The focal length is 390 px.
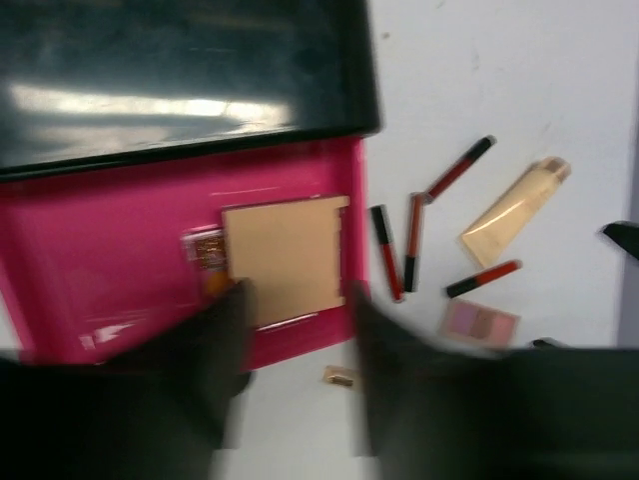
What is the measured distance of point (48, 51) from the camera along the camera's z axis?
13.0cm

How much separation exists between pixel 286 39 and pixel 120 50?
6.3 cm

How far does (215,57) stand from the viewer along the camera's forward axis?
0.149m

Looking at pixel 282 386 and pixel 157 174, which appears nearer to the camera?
pixel 157 174

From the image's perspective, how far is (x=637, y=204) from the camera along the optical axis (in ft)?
1.785

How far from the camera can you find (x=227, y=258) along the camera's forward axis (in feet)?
0.703

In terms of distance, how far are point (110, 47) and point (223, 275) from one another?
12.1 centimetres

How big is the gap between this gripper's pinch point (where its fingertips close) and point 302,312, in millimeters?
91

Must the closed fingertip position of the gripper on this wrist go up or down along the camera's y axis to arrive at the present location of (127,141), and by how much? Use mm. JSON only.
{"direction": "up", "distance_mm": 54}

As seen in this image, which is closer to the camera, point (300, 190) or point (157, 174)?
point (157, 174)

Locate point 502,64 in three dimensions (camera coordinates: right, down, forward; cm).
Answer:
(20.9, -19.6, 42.5)

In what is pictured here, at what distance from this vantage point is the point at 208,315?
103 millimetres

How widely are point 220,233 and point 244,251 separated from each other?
18mm

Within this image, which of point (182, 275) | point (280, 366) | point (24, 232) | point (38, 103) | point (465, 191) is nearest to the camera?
point (38, 103)

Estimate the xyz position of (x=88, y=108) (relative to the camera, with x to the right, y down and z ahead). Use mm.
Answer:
(-78, -47, 136)

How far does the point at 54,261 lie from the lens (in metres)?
0.188

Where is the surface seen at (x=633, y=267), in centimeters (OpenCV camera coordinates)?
(46.2, 3.4, 55.7)

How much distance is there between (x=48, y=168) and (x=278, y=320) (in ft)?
0.459

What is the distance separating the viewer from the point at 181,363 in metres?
0.071

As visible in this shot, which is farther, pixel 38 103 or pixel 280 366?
pixel 280 366

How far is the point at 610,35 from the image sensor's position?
1.569 ft

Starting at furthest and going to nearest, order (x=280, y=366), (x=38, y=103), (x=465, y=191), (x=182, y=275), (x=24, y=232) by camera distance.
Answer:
(x=465, y=191) → (x=280, y=366) → (x=182, y=275) → (x=24, y=232) → (x=38, y=103)

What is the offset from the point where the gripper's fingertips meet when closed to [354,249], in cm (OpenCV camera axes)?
(3.0, -1.4, 7.6)

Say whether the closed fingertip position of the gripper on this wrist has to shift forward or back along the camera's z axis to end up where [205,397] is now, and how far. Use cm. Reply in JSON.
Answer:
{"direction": "back", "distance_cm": 7.2}

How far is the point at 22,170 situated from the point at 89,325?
10.1 centimetres

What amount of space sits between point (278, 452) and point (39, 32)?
1.267 ft

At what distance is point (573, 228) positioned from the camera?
500 mm
